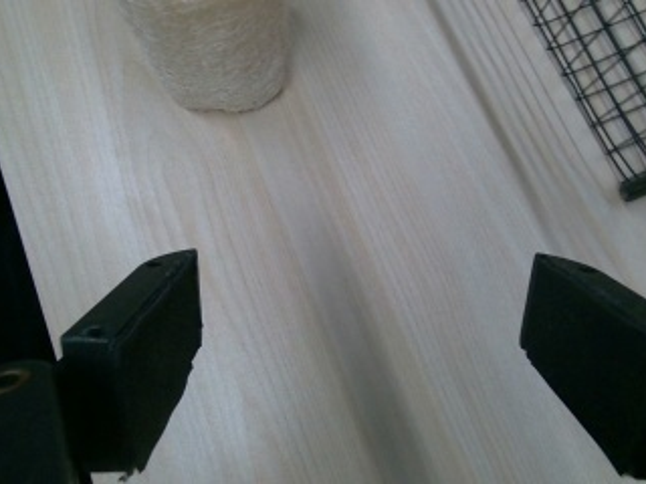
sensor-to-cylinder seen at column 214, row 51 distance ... 15 centimeters
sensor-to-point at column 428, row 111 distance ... 19 centimeters
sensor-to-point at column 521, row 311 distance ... 18 centimeters
